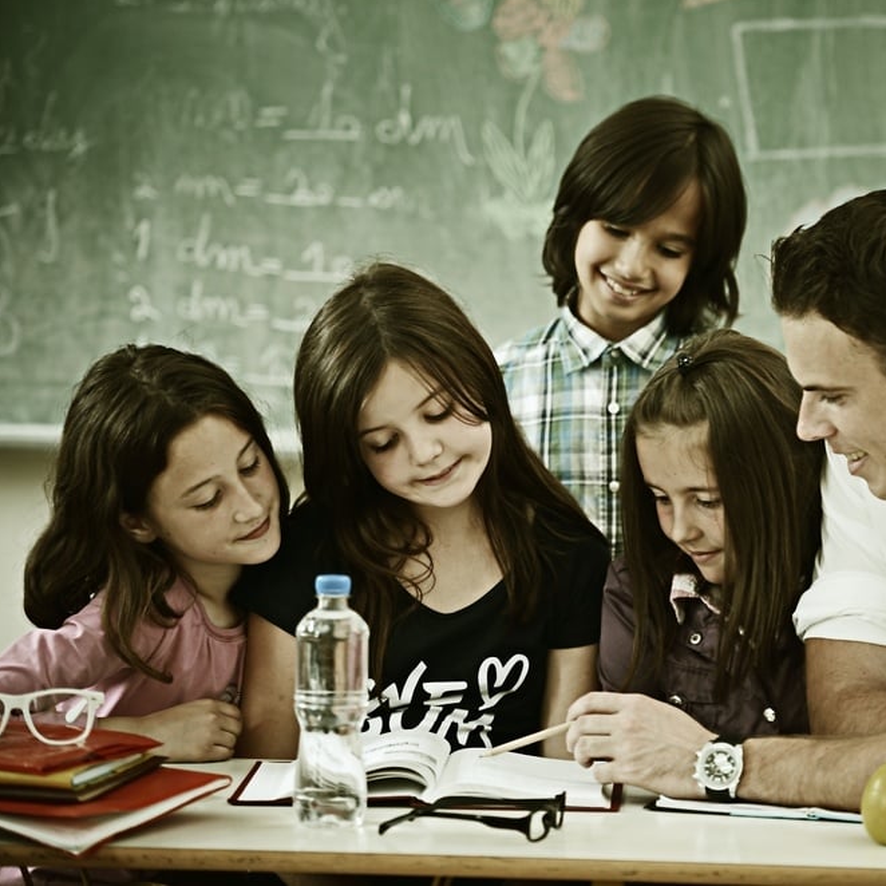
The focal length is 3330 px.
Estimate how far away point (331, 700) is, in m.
3.103
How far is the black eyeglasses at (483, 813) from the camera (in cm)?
305.4
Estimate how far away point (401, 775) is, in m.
3.177
